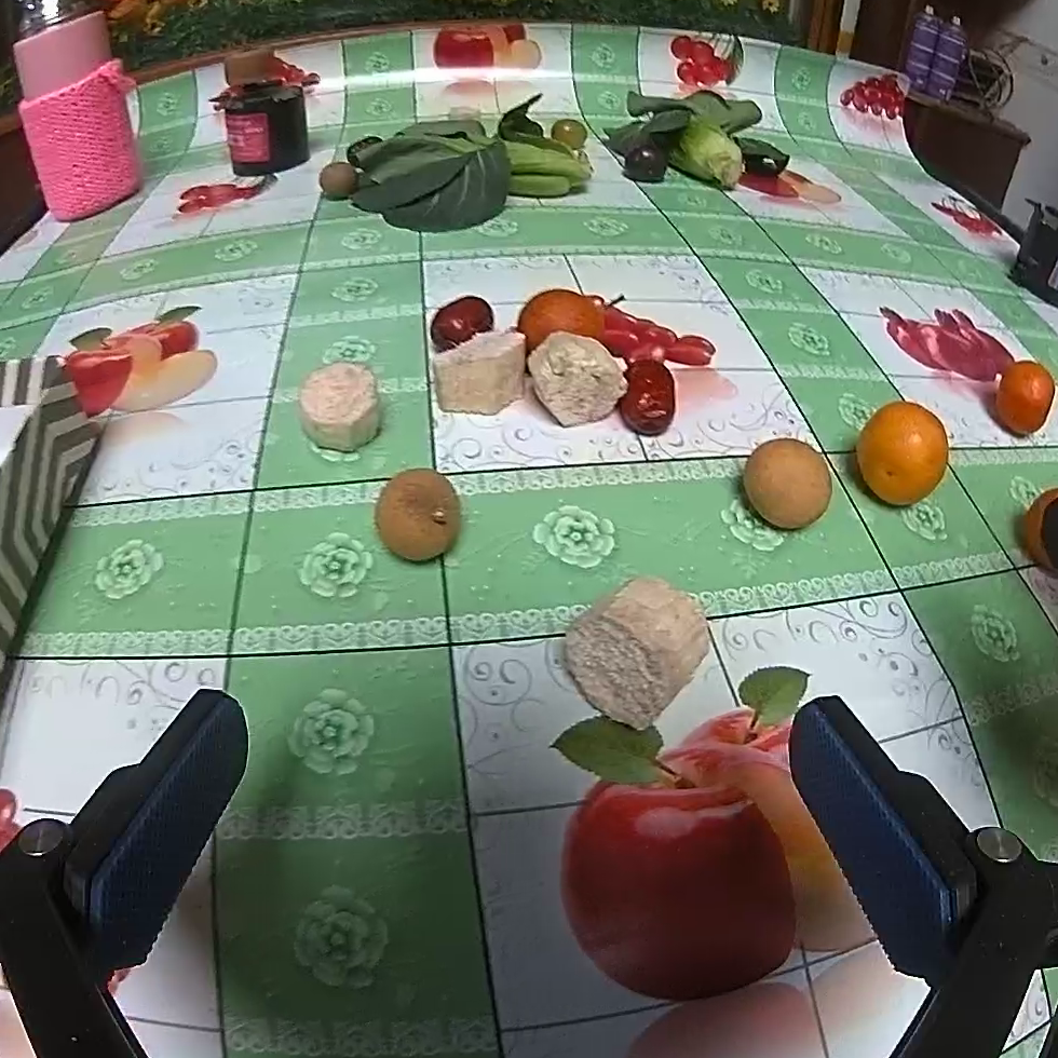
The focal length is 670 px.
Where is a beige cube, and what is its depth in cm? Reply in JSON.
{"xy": [635, 650], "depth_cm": 14.0}
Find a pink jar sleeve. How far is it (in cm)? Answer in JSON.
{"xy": [79, 143], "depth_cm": 32.1}
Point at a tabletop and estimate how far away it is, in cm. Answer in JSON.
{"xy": [276, 438], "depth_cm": 21.6}
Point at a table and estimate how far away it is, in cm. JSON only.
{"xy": [330, 650], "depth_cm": 16.5}
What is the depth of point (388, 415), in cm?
22.4
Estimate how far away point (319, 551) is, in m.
0.186
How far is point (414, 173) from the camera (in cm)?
33.2
